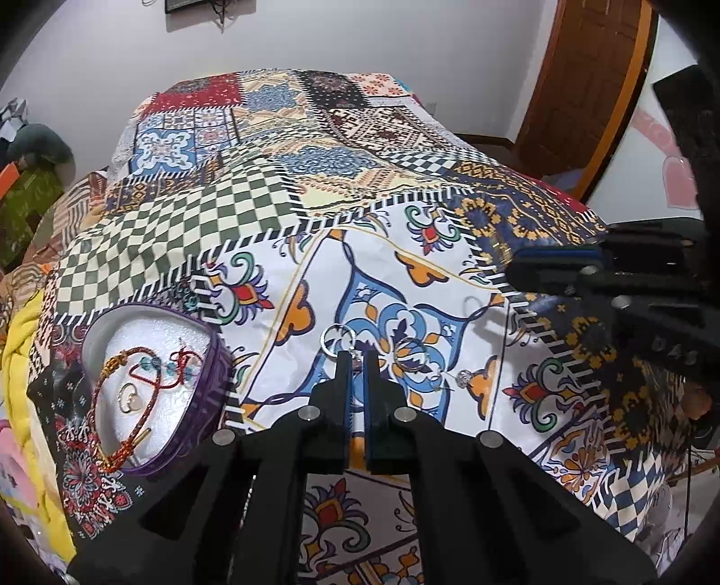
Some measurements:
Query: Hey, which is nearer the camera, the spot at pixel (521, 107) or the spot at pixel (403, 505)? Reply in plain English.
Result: Pretty sure it's the spot at pixel (403, 505).
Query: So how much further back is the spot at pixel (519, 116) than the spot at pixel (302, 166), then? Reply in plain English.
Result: 135.0 cm.
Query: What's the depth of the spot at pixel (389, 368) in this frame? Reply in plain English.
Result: Estimated at 16.3 cm.
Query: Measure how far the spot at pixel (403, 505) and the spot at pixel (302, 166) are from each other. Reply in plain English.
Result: About 28.0 cm, straight-line.
